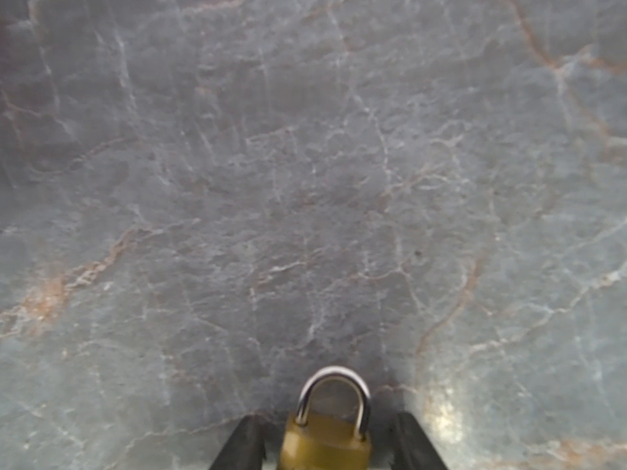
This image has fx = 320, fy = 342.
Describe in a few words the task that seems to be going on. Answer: Gripping or positioning a padlock
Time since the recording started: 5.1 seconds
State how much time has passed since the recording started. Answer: 5.1 seconds have passed since the recording started.
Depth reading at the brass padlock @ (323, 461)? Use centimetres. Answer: 8 cm.
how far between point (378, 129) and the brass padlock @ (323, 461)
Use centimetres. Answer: 8 cm.
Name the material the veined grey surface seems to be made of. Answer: Marble or similar stone
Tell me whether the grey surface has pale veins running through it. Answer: Yes, pale veins run across the grey surface.
